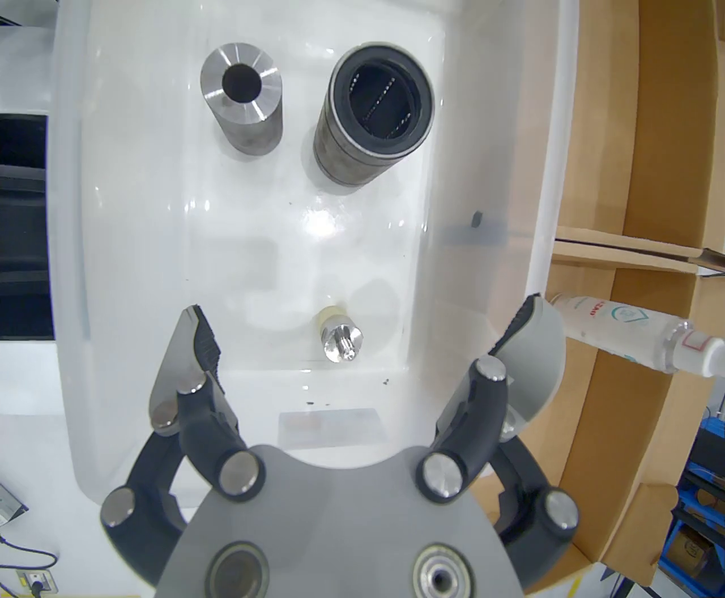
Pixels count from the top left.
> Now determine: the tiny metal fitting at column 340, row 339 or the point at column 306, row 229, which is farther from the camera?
point at column 306, row 229
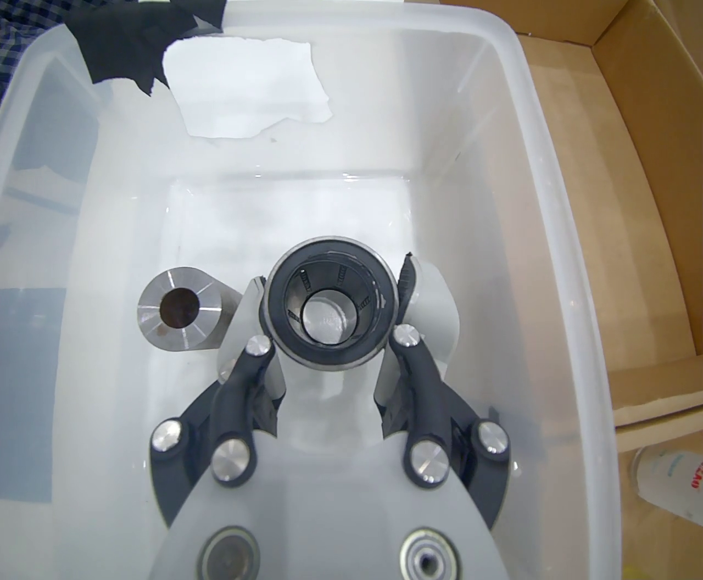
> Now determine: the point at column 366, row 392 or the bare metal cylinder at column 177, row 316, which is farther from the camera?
point at column 366, row 392
